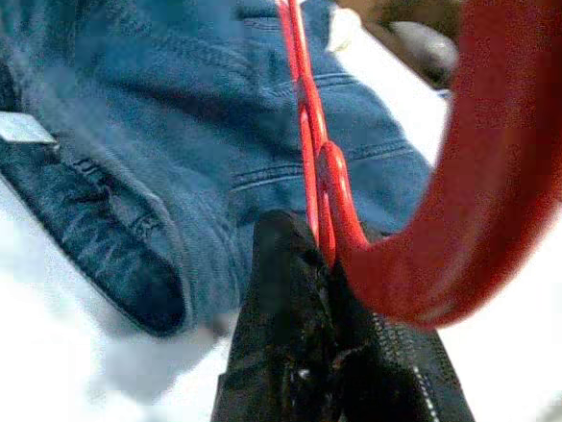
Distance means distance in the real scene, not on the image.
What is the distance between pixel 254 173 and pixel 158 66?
0.068 meters

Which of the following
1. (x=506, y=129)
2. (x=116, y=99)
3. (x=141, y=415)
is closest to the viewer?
(x=506, y=129)

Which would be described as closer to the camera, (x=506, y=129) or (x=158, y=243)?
(x=506, y=129)

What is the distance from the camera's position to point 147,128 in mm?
189

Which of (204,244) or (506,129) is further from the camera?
(204,244)

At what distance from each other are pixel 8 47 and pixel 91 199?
0.085 metres

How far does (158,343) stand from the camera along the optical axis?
0.501ft

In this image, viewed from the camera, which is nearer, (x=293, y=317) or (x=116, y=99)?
(x=293, y=317)

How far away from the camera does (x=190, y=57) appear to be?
7.23 inches

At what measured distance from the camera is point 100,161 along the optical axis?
17.8cm

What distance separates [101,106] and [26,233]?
68 millimetres

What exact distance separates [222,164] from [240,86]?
0.040 metres

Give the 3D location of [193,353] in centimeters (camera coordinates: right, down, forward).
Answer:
(-3.4, 5.6, 15.6)

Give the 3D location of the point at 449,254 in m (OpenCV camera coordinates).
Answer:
(0.021, 0.006, 0.049)

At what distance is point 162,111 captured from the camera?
188mm

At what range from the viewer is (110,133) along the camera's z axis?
18.3cm

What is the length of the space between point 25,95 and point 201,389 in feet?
0.509

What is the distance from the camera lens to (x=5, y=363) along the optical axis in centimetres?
12.7

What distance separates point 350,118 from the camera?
0.742ft

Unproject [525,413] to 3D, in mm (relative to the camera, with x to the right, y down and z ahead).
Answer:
(140, 116, 223)

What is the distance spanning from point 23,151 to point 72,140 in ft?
0.065

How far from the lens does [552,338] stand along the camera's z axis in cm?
28.5

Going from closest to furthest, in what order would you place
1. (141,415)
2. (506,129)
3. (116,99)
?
(506,129) → (141,415) → (116,99)
